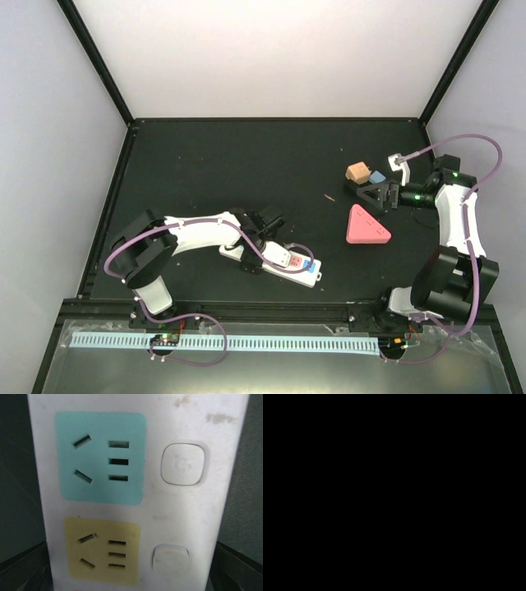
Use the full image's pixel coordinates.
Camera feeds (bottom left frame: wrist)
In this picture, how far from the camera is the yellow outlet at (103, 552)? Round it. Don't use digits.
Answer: three inches
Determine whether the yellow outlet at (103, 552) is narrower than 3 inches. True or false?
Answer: true
